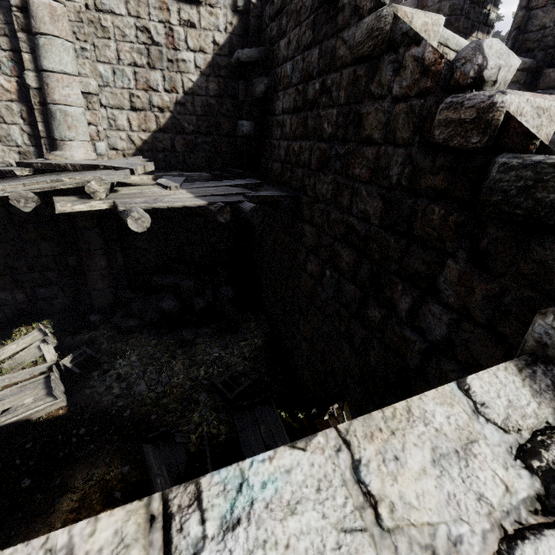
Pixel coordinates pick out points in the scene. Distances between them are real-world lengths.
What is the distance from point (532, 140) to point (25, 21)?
30.0ft

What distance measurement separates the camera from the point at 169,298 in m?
8.09

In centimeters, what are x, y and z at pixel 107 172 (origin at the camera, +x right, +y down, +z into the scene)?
(-272, -169, 445)

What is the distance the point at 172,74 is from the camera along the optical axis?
7.19 metres

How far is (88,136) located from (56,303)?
514cm

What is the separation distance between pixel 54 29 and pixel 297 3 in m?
5.06

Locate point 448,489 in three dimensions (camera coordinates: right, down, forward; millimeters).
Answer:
(431, 534, 699)

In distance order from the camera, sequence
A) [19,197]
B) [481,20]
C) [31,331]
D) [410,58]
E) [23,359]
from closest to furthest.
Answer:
[410,58]
[19,197]
[23,359]
[31,331]
[481,20]

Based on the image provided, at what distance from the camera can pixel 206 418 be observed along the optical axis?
5.98 m

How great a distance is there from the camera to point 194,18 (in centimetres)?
687

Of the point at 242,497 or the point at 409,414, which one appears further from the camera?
the point at 409,414

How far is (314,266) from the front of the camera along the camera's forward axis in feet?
17.1

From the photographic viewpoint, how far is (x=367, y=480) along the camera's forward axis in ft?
2.32

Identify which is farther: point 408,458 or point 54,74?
point 54,74

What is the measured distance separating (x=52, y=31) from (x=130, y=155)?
2.64 meters

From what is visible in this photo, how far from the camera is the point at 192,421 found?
5926 millimetres

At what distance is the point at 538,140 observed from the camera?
6.64 ft

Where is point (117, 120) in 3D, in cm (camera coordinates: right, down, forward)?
(-417, -408, 723)

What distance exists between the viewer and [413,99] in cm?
296

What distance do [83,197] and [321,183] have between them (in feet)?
12.3

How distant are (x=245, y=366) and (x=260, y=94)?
6744 mm

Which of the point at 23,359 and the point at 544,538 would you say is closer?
the point at 544,538

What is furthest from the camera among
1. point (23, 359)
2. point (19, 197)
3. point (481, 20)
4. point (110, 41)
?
point (481, 20)
